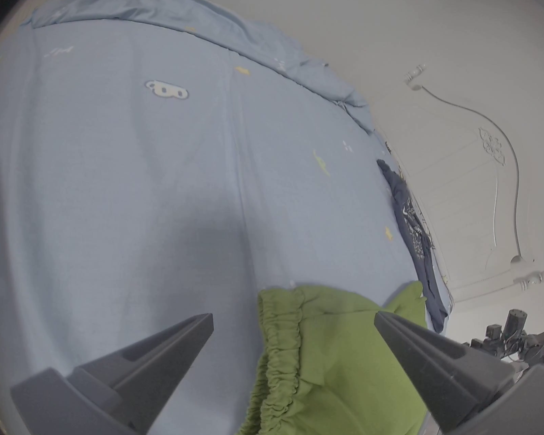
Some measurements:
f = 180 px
[request] What's the distance to the point at x=276, y=275 from the camera position? In millimeters, please.
[reply] 143
[request] What is the direct line distance between the point at x=133, y=200 and the point at x=204, y=321? In millimeters, please.
[reply] 93
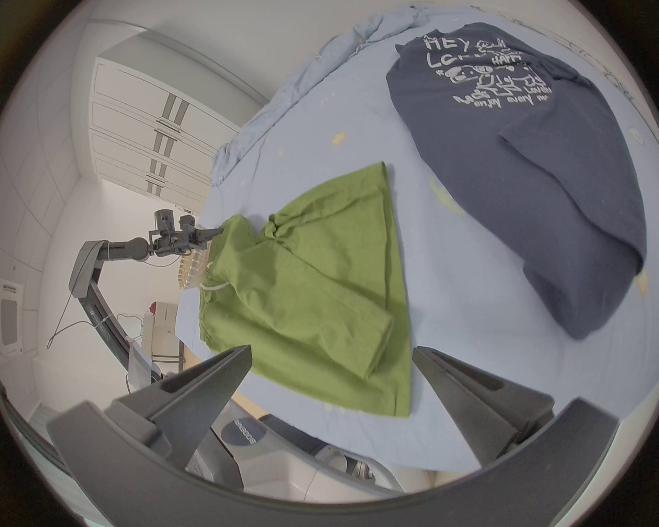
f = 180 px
[request] What's the distance to the point at x=346, y=384 from the camera position? In millimeters, please.
[reply] 147
[request] What is the direct line distance between the point at x=437, y=300 and the point at x=330, y=146? In millimeters, please.
[reply] 302
